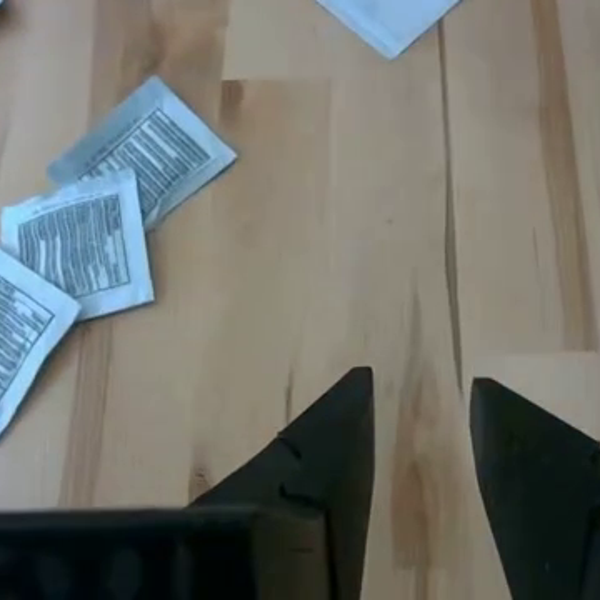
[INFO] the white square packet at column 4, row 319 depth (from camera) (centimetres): 18.8
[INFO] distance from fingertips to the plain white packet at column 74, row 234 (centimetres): 15.1
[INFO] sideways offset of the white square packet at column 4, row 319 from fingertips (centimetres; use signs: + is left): +14.0
